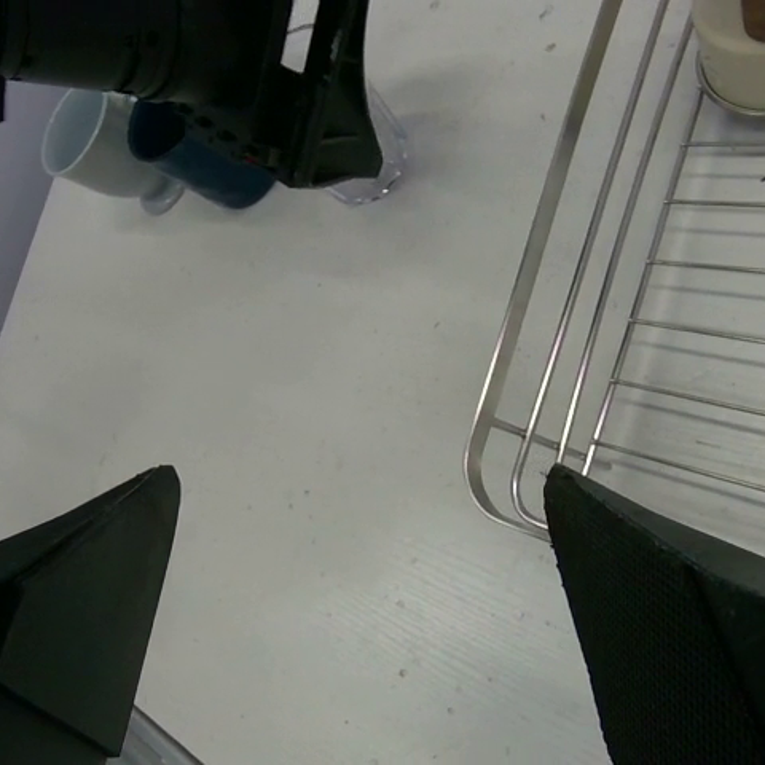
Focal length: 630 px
**To narrow the gap between the navy mug and the cup by nudging only the cup, which side of the cup do you touch, left or right, in the camera's view?**
left

**Would shifting the navy mug a little to the right in the picture bring it closer to the cup there?**
no

**To tow the rack at column 678, row 354 toward the nearer side edge of the picture, do you pull it left?**
no

